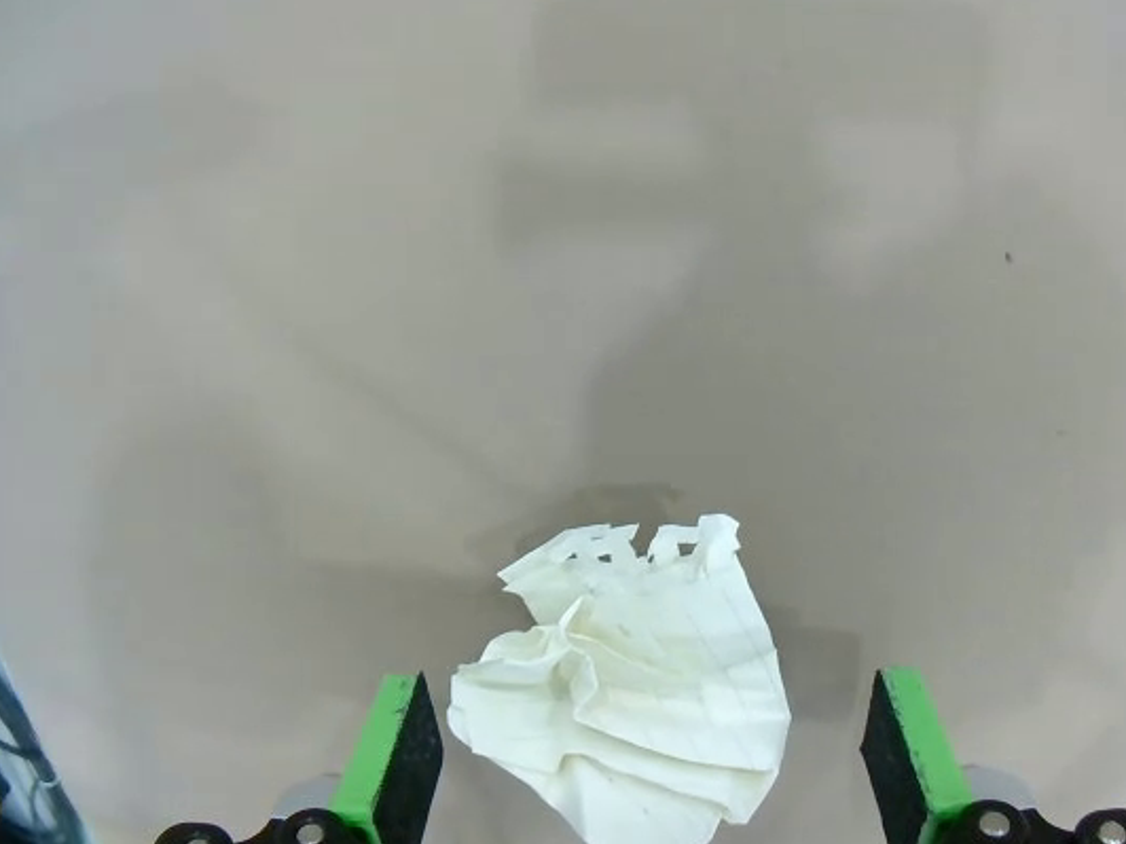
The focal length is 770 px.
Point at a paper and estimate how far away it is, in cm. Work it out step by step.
Location: (636, 707)
Endpoints: (465, 741), (773, 649)
Span in pixels = sqrt((773 - 465)**2 + (741 - 649)**2) = 321 px
True span ~ 5.8 cm
Distance from the camera = focal length * true span / span in pixels = 770 * 5.8 / 321 = 13.9 cm
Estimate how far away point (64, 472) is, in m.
0.15
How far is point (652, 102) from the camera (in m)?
0.12
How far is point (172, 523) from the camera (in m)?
0.15
